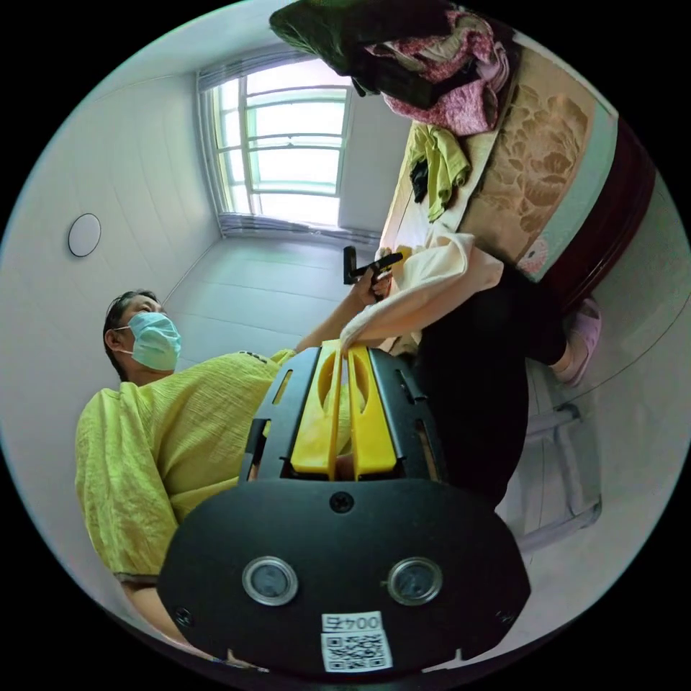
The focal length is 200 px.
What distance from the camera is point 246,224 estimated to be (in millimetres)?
2314

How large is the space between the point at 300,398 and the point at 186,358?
2.112m

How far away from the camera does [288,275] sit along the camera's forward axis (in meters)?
2.188

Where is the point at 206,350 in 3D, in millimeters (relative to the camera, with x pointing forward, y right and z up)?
(1636, -1307, 4)

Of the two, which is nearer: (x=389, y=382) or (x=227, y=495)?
(x=227, y=495)

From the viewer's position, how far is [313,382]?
91 millimetres

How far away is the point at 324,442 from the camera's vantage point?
0.067m

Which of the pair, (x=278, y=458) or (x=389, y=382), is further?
(x=389, y=382)

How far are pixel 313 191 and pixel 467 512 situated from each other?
2857 mm

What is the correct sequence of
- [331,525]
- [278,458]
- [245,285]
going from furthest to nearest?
1. [245,285]
2. [278,458]
3. [331,525]

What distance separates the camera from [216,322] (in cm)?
177.7

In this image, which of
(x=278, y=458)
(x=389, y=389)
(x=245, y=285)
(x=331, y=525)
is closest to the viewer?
(x=331, y=525)

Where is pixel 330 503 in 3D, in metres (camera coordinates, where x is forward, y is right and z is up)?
(0.045, -0.004, -0.040)

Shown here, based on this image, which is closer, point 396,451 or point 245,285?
point 396,451

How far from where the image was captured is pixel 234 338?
5.693 feet

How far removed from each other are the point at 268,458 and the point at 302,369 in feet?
0.150

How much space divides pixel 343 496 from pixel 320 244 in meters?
2.922

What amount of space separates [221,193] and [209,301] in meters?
1.572

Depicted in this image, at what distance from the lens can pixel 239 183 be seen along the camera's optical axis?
1897mm

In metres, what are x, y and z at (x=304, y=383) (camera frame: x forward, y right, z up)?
(0.089, -0.019, -0.014)

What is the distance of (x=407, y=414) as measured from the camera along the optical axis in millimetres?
75

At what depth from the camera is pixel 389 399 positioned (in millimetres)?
81
